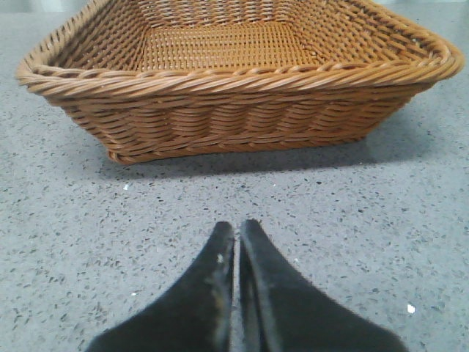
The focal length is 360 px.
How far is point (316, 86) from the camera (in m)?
0.184
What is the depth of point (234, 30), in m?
0.431
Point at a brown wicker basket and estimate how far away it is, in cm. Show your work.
Position in the image: (234, 110)
Endpoints: (18, 82), (437, 82)
Apparent size = 437 - 18 = 419 px
Real size ~ 21.4 cm
Distance from the camera = focal length * real size / apparent size = 360 * 21.4 / 419 = 18.4 cm
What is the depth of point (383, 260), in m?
0.168
